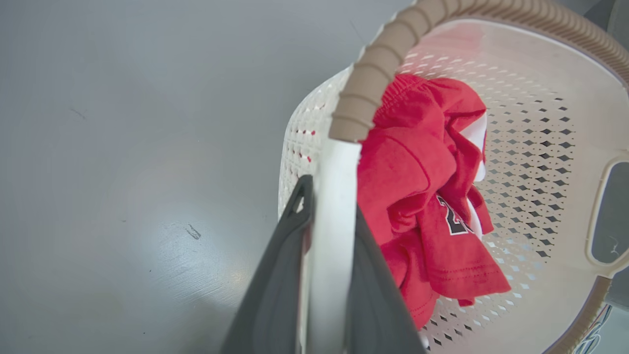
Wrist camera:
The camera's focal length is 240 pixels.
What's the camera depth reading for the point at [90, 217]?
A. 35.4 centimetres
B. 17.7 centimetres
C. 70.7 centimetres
B

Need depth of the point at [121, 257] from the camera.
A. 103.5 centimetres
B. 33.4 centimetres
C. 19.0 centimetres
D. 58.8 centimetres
C

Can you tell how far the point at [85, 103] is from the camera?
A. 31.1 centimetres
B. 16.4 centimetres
B

